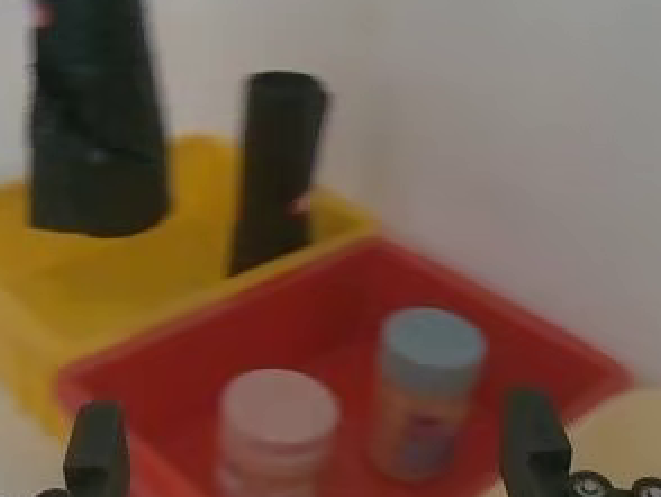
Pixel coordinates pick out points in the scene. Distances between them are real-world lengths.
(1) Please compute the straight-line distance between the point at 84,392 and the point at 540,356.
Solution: 0.241 metres
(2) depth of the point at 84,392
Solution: 0.400 metres
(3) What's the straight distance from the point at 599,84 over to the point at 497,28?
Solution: 0.066 metres
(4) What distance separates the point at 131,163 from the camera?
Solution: 0.422 metres
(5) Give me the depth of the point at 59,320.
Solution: 0.541 metres
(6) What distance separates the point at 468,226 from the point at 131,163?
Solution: 0.218 metres
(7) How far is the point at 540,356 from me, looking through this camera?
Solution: 0.484 metres
